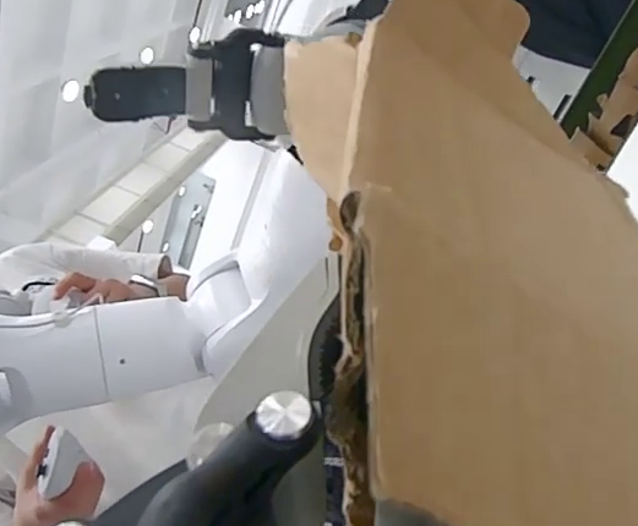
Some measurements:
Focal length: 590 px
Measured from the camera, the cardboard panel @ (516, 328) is 0.08 metres away.
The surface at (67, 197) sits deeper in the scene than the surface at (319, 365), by 5.83 metres.
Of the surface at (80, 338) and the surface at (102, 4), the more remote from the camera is the surface at (102, 4).
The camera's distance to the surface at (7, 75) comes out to 4.76 metres.
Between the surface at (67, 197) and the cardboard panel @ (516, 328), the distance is 6.40 metres.
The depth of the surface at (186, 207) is 6.31 metres.
